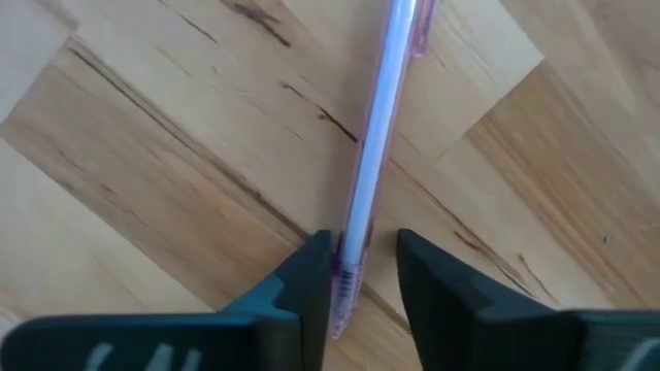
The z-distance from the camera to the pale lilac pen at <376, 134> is 0.092 m.
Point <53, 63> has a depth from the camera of 0.090 m.
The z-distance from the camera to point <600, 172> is 0.100 m.
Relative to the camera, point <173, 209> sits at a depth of 0.100 m.
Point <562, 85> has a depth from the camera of 0.094 m.
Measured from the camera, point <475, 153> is 0.098 m away.
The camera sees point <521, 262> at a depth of 0.106 m.
